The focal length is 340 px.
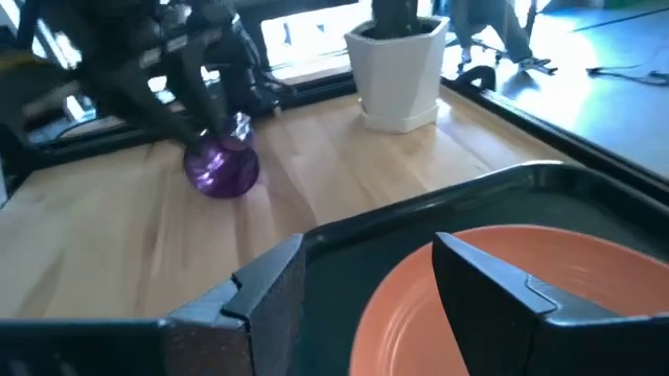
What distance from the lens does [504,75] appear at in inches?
115.79

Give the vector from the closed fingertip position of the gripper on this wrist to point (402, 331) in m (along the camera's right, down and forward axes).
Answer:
(0.034, 0.083, 0.134)

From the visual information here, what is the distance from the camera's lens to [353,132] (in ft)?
1.76

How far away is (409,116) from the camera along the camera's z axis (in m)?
0.50

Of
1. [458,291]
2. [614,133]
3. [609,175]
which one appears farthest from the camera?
[614,133]

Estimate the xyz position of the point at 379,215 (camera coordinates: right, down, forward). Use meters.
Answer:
(0.040, 0.026, 0.347)

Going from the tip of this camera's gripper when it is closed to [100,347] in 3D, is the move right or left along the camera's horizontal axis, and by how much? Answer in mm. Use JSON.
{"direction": "left", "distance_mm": 36}

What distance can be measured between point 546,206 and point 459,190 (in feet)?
0.29

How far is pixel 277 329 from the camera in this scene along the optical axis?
7.4 cm

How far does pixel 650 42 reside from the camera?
3000mm

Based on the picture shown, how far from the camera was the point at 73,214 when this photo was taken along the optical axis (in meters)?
0.44

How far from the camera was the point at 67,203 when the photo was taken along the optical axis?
46.6cm

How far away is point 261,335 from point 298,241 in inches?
1.44

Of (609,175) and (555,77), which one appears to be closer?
(609,175)

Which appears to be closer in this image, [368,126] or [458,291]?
[458,291]

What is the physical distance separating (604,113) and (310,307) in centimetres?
264.9

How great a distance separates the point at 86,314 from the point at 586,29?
181.50 inches

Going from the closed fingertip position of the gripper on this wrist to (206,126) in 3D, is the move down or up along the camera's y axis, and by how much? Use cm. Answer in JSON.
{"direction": "up", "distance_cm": 7.2}

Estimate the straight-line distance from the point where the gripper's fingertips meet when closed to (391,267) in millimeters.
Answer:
213

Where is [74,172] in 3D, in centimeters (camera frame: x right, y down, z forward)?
(-42.4, -2.7, 53.6)

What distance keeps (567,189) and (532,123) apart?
0.452 feet

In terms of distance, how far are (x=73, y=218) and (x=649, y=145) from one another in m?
2.50

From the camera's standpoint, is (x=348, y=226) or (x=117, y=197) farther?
(x=117, y=197)

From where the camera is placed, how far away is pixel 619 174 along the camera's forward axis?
36.0 centimetres

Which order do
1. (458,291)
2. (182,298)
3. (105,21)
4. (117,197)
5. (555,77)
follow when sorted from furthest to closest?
(555,77) > (117,197) > (182,298) > (105,21) > (458,291)

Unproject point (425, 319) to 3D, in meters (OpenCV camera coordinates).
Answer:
(0.064, 0.097, 0.253)

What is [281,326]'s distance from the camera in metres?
0.08
